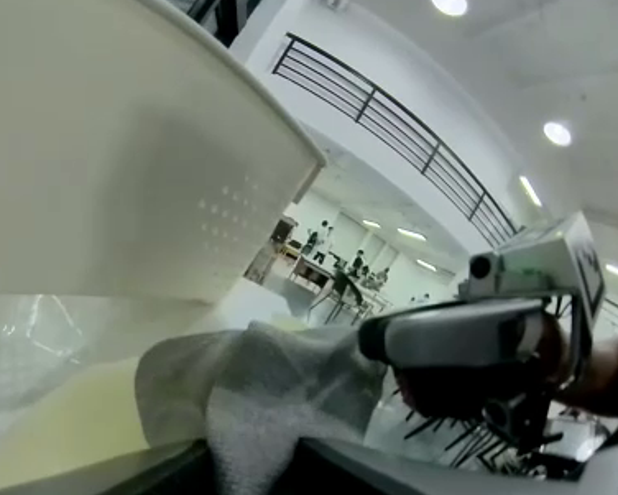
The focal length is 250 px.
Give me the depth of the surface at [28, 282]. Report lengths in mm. Approximately 72mm.
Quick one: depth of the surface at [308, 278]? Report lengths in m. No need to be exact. About 4.87m from the camera.
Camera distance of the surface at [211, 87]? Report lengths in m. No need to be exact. About 0.10m.
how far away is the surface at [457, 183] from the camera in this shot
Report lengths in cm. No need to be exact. It's about 507cm away.
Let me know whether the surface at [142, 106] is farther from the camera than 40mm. yes
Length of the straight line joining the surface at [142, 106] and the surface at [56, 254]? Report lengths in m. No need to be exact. Best guess: 0.08m.
